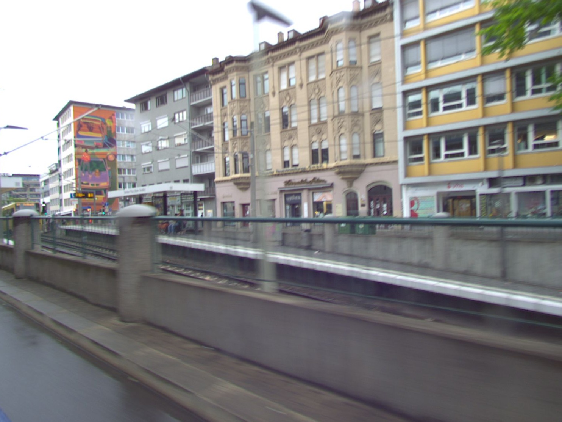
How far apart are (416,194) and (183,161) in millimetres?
28258

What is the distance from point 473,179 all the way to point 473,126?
3458 mm

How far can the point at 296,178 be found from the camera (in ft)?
114

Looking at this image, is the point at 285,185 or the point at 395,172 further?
the point at 285,185

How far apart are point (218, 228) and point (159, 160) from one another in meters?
47.6

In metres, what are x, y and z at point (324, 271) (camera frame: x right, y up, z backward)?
(1.51, -2.05, -13.21)

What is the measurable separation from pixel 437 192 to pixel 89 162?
217 feet

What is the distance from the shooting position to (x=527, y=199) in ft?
81.1

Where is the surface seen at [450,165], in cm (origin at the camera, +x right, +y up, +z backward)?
(1182, 311, -2643)

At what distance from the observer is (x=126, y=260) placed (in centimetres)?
1957

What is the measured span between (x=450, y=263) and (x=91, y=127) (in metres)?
75.3

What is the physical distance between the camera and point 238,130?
37811 mm

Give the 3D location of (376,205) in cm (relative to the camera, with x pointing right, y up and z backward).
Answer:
(766, 43, -3036)

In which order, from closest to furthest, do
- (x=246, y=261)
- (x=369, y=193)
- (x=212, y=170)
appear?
(x=246, y=261) → (x=369, y=193) → (x=212, y=170)

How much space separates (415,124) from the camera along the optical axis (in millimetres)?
27849

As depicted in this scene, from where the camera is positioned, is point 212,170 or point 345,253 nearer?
point 345,253

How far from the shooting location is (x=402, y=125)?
27.9m

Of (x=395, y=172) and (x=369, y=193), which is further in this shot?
(x=369, y=193)

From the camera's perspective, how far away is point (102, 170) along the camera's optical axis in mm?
73400

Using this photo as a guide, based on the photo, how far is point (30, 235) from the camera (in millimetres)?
7869

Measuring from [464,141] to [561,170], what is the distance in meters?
5.75

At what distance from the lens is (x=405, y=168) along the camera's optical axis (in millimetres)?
27992

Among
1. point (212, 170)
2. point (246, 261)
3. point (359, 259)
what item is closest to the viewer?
point (359, 259)
